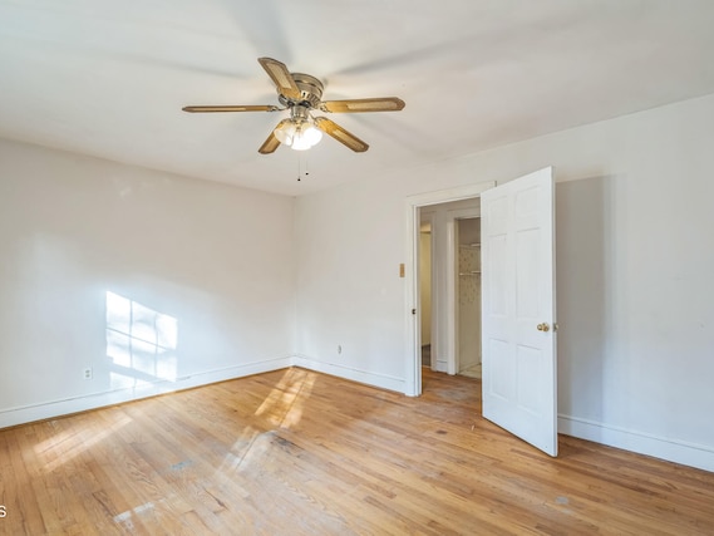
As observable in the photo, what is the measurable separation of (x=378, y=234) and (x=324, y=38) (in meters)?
2.64

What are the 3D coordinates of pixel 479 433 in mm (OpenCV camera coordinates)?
(1019, 1369, 2970)

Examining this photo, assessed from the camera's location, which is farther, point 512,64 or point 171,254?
point 171,254

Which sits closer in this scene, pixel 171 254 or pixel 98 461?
pixel 98 461

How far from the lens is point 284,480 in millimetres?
2342

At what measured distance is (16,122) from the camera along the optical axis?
9.31ft

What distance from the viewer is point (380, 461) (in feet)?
8.38

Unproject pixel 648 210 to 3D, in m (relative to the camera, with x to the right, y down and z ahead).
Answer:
(2.09, -0.42, 2.55)

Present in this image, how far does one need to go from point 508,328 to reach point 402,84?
2.07 m

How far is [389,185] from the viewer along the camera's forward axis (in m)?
4.17

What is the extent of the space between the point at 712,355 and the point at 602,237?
1012 mm

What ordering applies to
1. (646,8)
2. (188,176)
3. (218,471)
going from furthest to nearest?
(188,176), (218,471), (646,8)

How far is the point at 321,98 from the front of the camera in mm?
2366

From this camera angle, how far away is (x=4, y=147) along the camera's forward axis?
3.22m

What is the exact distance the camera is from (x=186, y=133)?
3.00m

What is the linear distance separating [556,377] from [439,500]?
127 centimetres

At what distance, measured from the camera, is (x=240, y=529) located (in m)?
1.90

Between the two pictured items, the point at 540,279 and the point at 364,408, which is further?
the point at 364,408

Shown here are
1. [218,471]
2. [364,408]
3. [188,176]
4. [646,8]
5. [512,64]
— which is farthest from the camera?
[188,176]

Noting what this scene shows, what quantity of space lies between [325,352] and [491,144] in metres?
3.24

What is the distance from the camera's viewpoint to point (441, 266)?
16.6ft

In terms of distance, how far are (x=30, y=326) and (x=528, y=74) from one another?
443 cm

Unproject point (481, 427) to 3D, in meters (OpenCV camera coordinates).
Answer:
(1.07, 1.37, 3.09)
